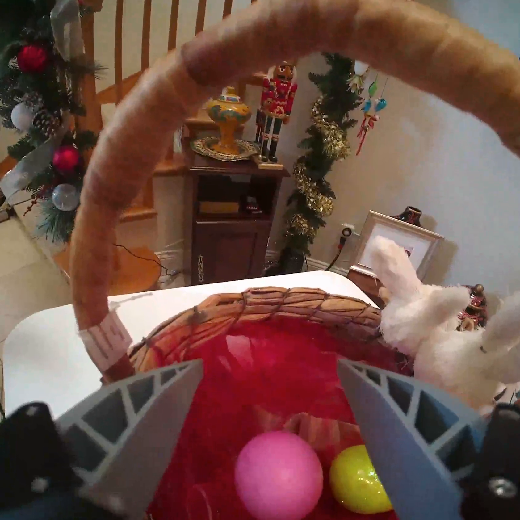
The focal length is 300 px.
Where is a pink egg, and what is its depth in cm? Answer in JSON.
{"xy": [277, 468], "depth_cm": 11.6}
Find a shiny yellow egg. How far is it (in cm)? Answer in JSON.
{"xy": [357, 488], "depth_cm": 13.2}
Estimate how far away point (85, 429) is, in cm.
6.9
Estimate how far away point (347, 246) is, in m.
1.44
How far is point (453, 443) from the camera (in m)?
0.06
